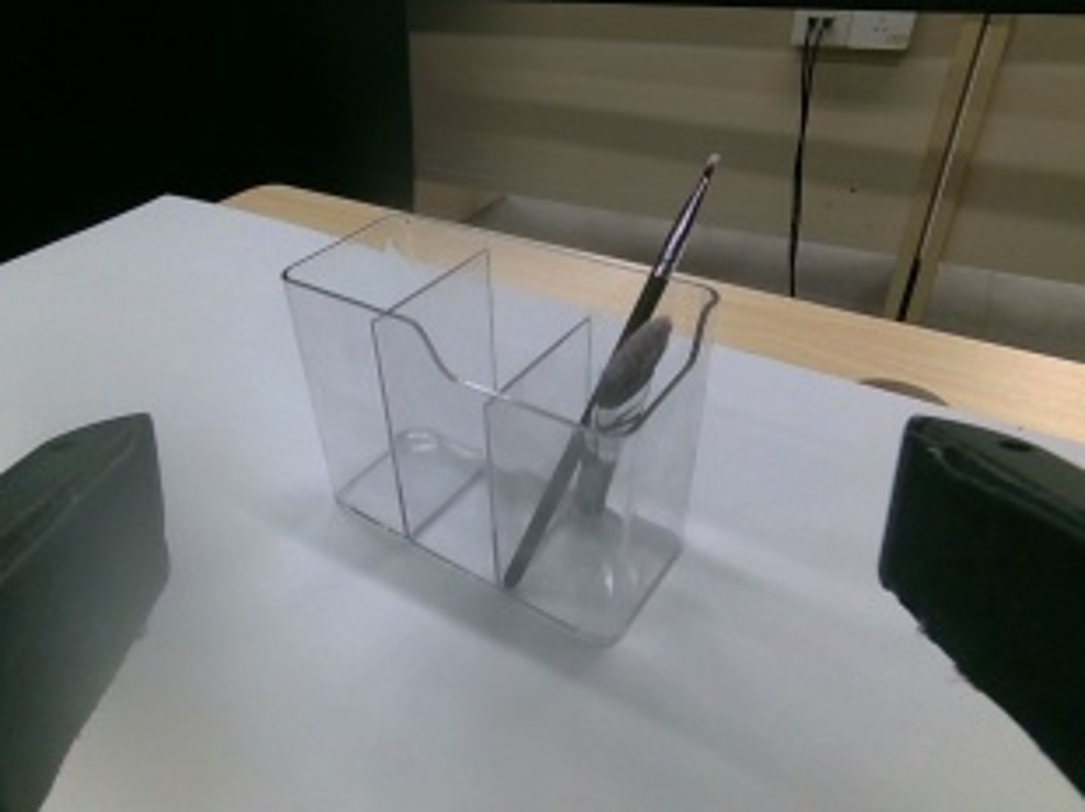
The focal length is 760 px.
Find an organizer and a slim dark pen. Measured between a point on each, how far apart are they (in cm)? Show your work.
Organizer: pixel (456, 330), depth: about 26.5 cm
Slim dark pen: pixel (565, 470), depth: about 20.8 cm
Difference in the image plane: about 5.2 cm
Depth difference = 26.5 - 20.8 = 5.7 cm
Straight-line distance = sqrt(difference in the image plane^2 + depth difference^2) = sqrt(5.2^2 + 5.7^2) = 7.7 cm
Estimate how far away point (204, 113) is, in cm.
100.9
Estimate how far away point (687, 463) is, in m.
0.24
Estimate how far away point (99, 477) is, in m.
0.07
